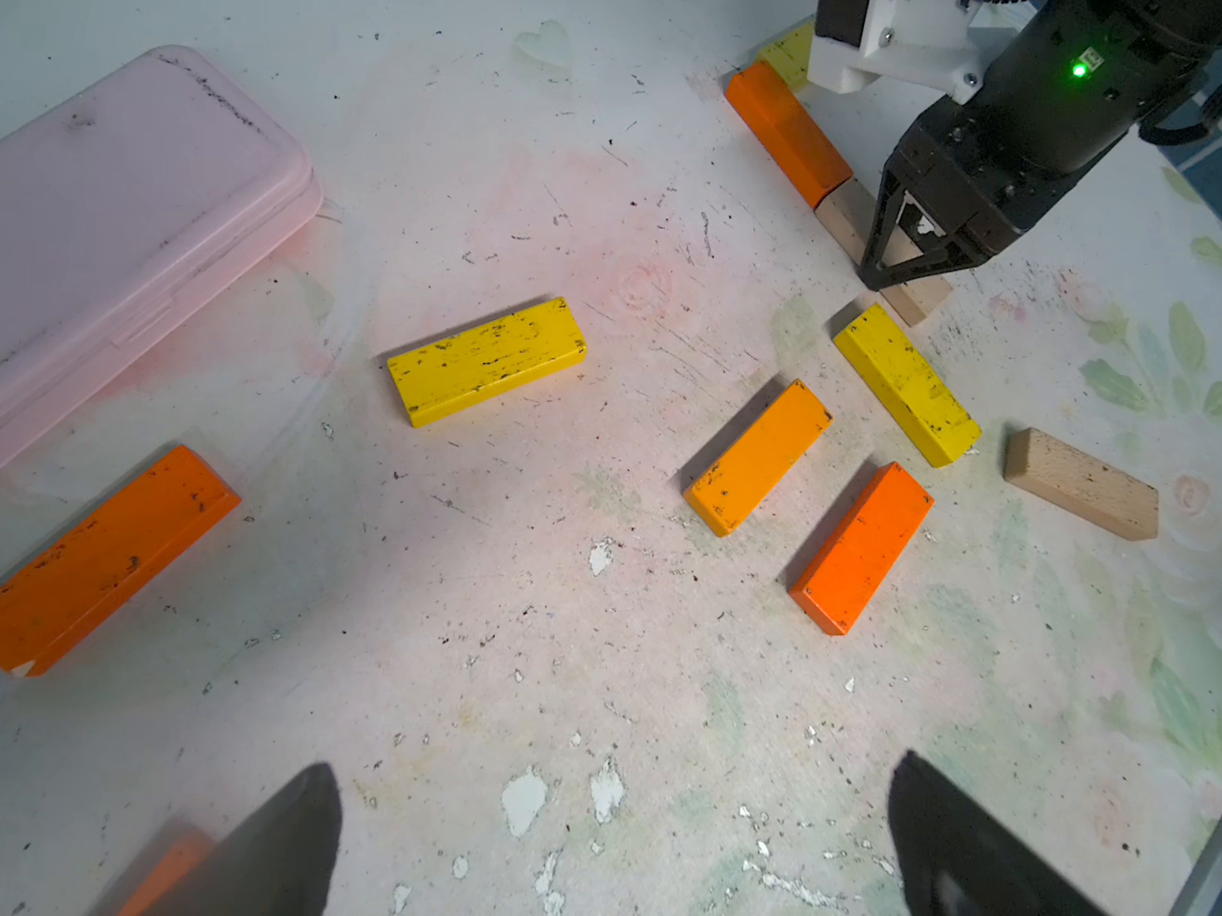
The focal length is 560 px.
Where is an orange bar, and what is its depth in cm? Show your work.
Location: (91, 571)
Opposite edges: (73, 529), (129, 597)
Size in pixels = sqrt((129 - 73)^2 + (597 - 529)^2) = 88 px
True size ≈ 3.2 cm
Depth = focal length * true size / size in pixels = 560 * 3.2 / 88 = 20.4 cm
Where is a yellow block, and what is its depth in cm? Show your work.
Location: (507, 352)
Opposite edges: (400, 395), (576, 323)
Size in pixels = sqrt((576 - 400)^2 + (395 - 323)^2) = 190 px
True size ≈ 8.6 cm
Depth = focal length * true size / size in pixels = 560 * 8.6 / 190 = 25.3 cm
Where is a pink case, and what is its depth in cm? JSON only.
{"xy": [8, 287], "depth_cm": 21.2}
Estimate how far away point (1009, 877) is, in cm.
6.6
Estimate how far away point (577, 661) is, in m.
0.25
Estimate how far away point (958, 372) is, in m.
0.33
